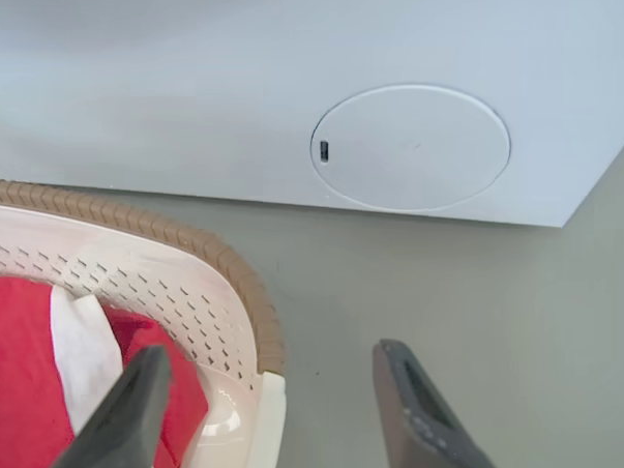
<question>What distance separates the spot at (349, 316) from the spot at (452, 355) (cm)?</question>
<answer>6.5 cm</answer>
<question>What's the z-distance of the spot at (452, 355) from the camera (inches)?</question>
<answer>11.9 in</answer>
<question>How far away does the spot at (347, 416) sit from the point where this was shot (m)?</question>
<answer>0.298 m</answer>
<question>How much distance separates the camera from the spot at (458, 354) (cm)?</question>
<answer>30.3 cm</answer>
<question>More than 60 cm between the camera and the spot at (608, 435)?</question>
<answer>no</answer>
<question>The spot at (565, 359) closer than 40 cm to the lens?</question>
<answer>yes</answer>
